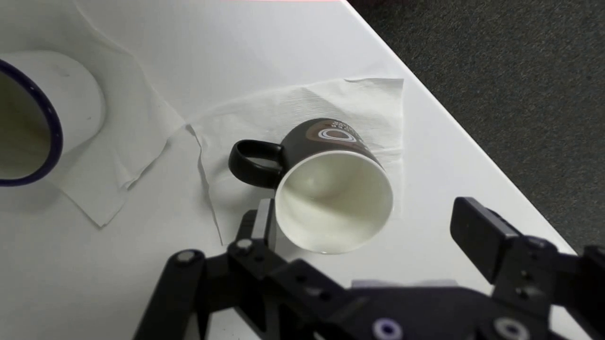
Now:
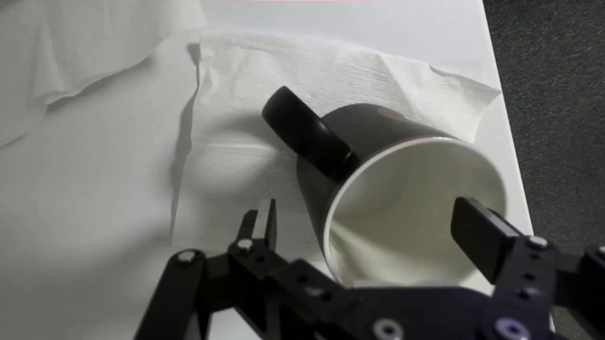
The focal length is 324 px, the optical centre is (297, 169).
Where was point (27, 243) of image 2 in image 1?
[145, 263]
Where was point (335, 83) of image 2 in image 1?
[282, 115]
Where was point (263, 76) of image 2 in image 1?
[234, 129]
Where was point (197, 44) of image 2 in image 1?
[189, 125]
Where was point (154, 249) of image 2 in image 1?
[214, 249]
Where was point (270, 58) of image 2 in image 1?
[234, 116]
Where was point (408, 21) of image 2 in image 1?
[315, 58]
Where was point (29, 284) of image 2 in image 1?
[154, 286]
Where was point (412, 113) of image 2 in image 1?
[345, 115]
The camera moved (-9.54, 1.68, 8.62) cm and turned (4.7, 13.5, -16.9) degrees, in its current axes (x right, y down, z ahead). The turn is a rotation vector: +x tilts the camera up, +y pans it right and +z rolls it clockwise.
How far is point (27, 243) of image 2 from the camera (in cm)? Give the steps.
In image 1: (145, 263)
Lens distortion: small
With the camera's turn undone = (145, 263) rotated by (-4.7, -13.5, 16.9) degrees = (2, 240)
Disparity in x = 2 - 27 = -25 px
Pixels from centre = 2 - 297 = -295 px
Depth = (focal length · move right - pixels from centre · move ahead) / disparity = (324 · (-9.54) - (-295) · 8.62) / (-25) = (-3090.96 - (-2542.9)) / (-25) = -548.06 / (-25) = 21.9 cm
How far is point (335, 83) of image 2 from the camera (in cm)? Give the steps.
In image 1: (282, 115)
Lens distortion: small
With the camera's turn undone = (282, 115) rotated by (-4.7, -13.5, 16.9) degrees = (218, 127)
Disparity in x = 218 - 335 = -117 px
Pixels from centre = 218 - 297 = -79 px
Depth = (focal length · move right - pixels from centre · move ahead) / disparity = (324 · (-9.54) - (-79) · 8.62) / (-117) = (-3090.96 - (-680.98)) / (-117) = -2409.98 / (-117) = 20.6 cm
